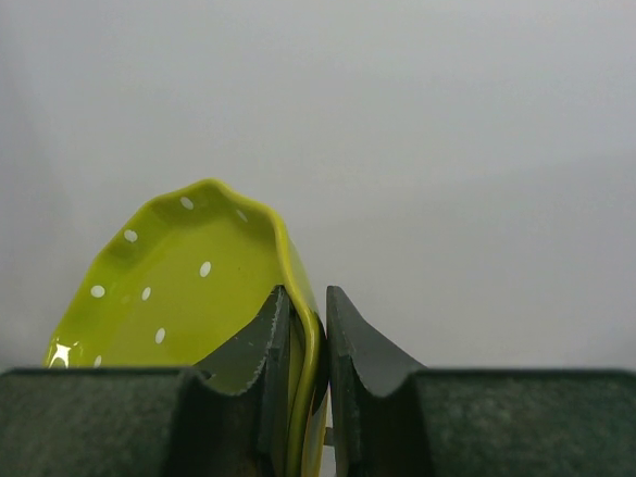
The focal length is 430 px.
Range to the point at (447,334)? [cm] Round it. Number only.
48

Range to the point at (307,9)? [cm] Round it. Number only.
43

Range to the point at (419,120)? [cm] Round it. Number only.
43

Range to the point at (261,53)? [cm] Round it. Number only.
46

